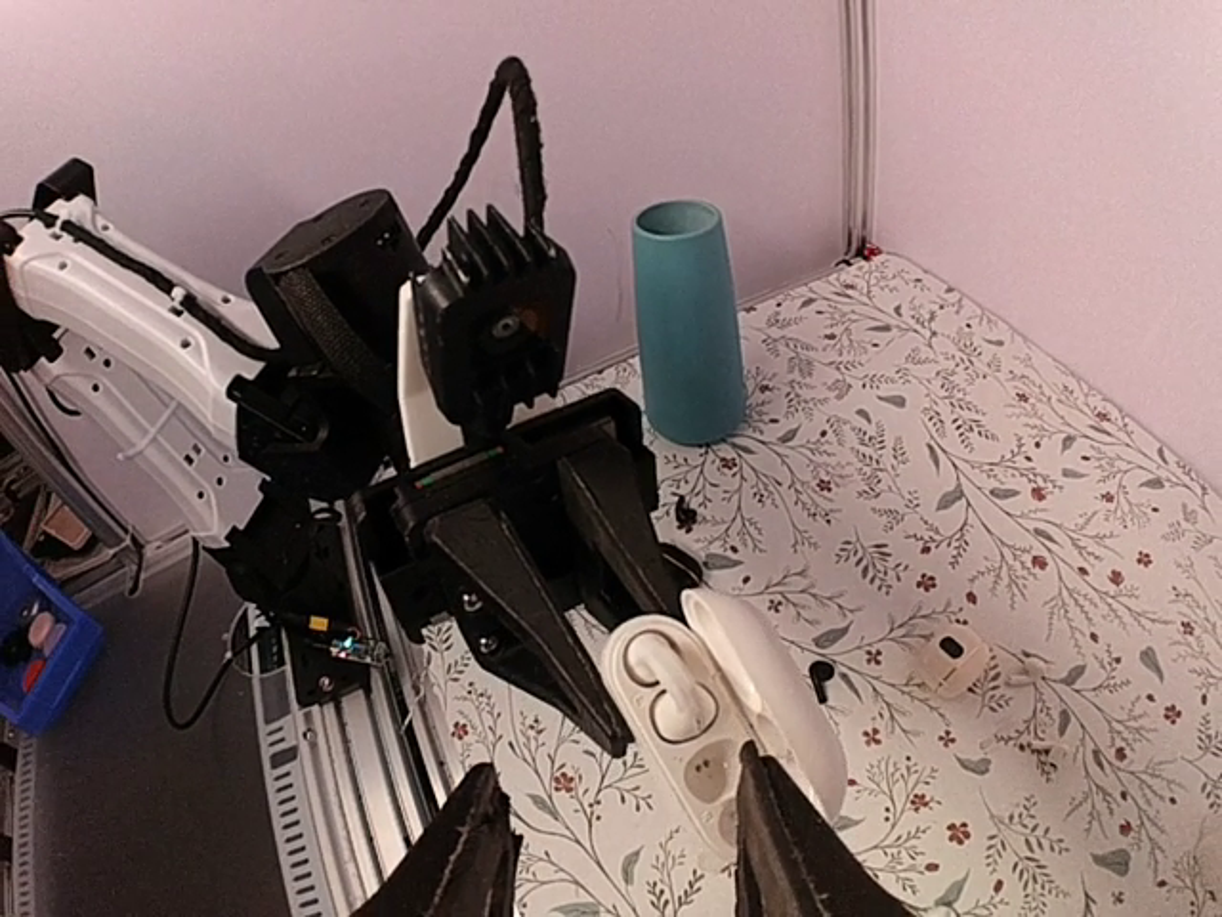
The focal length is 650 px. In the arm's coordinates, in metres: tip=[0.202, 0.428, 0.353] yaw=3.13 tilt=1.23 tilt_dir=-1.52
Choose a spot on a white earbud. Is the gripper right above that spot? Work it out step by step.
White earbud: pixel (684, 707)
Going straight down, the gripper lands: below the image
Offset right in the image ≈ 0.009 m
Offset up in the image ≈ 0.027 m
Image right, in the arm's axes = (cos(yaw), sin(yaw)) = (cos(3.13), sin(3.13)) = (-1.000, 0.012)
Image up, in the arm's axes = (-sin(yaw), cos(yaw)) = (-0.012, -1.000)
Move = offset right × image right + offset up × image up = 0.009 × (-1.000, 0.012) + 0.027 × (-0.012, -1.000) = (-0.009, -0.027) m
New position = tip + move = (0.202, 0.428) + (-0.009, -0.027) = (0.193, 0.401) m
Length of the move = √((-0.009)² + (-0.027)²) = 0.028 m
Lined up (within 0.02 m)? 0.028 ≥ 0.02, so no
